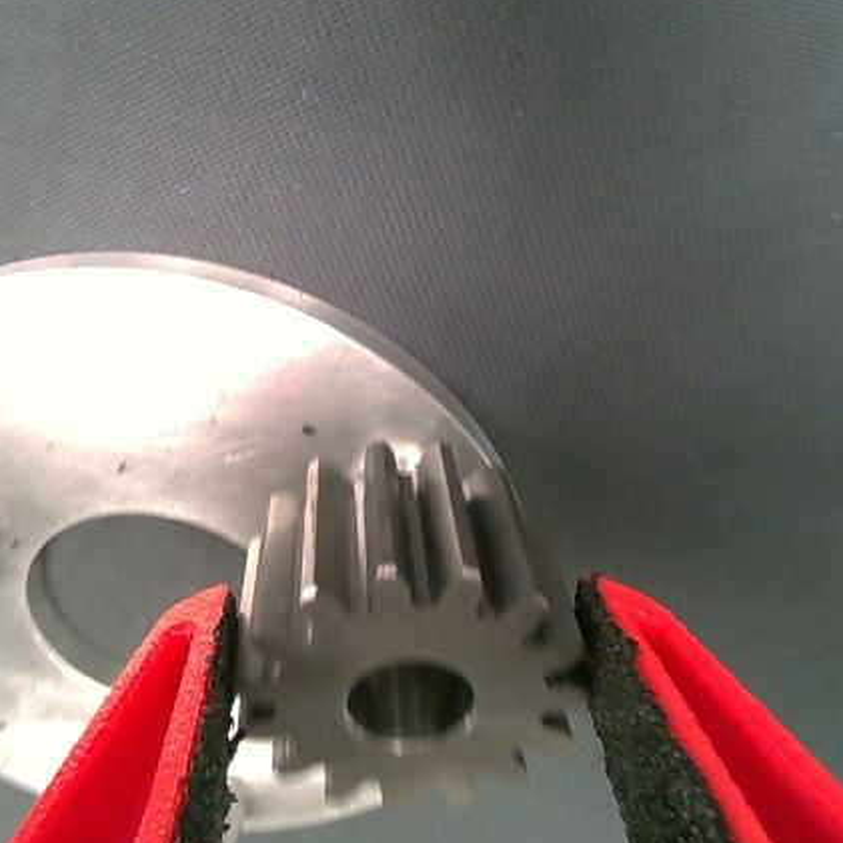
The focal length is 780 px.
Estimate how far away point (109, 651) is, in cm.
15.7
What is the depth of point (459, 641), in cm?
8.2
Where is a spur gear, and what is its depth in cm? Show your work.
Pixel: (411, 649)
Endpoints: (245, 622), (573, 622)
Size in the image = 573 - 245 = 328 px
Actual size ≈ 3.6 cm
Distance from the camera = focal length × actual size / size in the image = 780 × 3.6 / 328 = 8.6 cm
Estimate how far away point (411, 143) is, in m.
0.105
